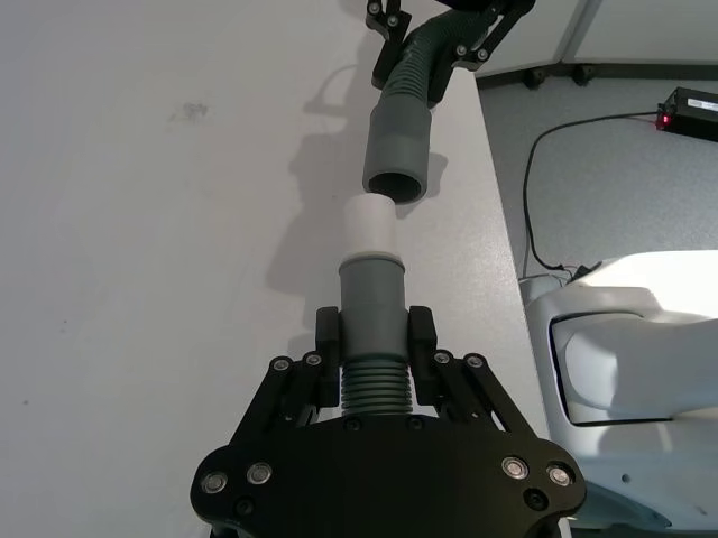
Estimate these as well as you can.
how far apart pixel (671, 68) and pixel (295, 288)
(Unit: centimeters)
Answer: 144.2
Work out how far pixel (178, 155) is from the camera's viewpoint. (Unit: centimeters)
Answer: 30.4
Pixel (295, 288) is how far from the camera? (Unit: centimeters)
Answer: 26.6
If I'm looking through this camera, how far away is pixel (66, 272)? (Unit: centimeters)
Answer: 26.7
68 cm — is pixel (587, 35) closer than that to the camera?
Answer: No.
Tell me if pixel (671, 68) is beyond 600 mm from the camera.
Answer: Yes.
